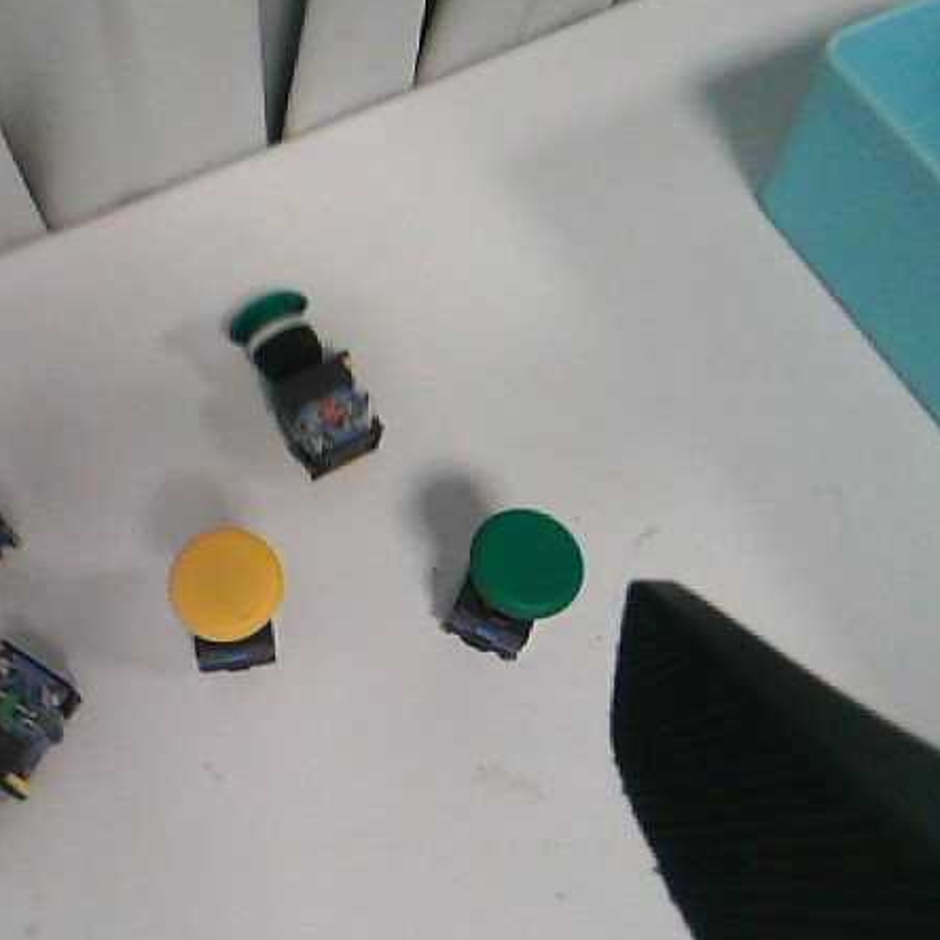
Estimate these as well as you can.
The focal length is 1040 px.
> For a robot that picked up the green-capped button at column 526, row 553, which way would it carry it to reach the yellow cap at column 229, row 570, left or right in the frame?
left
> If the cyan box at column 888, row 187 were picked up and set down at the yellow cap at column 229, row 570, which way would it have moved across the image: left or right?
left
> The cyan box at column 888, row 187 remains still. In the picture, must the green-capped button travel down or up to get to it?
up
> Can you tell me if the green-capped button is narrow enough for a gripper that opens to 5.2 centimeters? Yes or no?
yes
> In the image, to move the yellow cap at column 229, row 570 to the cyan box at column 888, row 187, is the direction down or up?
up
